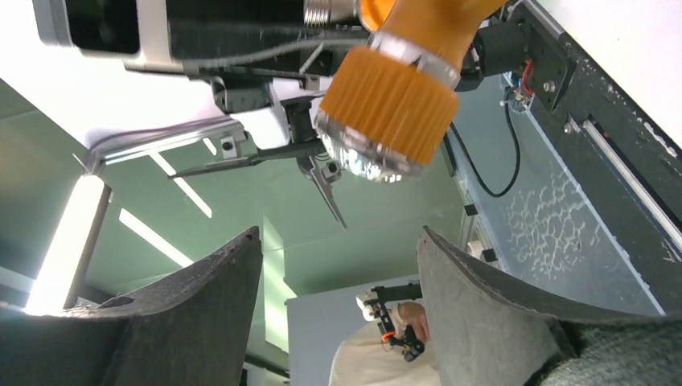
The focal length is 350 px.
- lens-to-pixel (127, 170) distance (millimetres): 1298
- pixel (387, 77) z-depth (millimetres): 84
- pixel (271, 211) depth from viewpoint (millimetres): 1592
